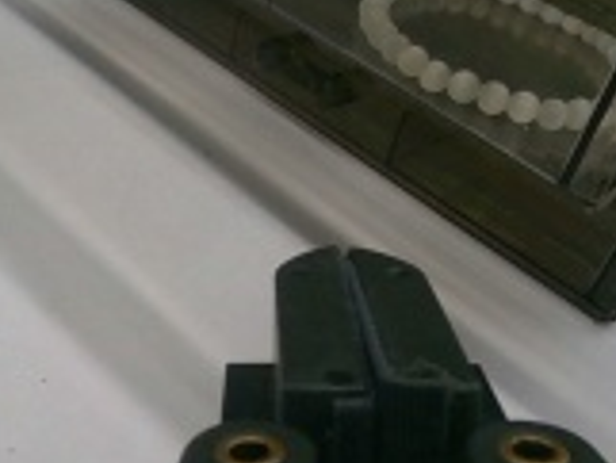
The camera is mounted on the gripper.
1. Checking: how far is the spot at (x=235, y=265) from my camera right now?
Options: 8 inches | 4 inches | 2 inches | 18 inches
8 inches
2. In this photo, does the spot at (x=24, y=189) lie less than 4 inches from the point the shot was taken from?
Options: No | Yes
No
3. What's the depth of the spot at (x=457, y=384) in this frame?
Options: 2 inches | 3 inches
3 inches
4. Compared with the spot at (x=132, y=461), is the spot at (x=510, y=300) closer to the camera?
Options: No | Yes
No
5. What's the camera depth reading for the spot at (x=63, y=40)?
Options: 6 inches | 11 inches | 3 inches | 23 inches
11 inches
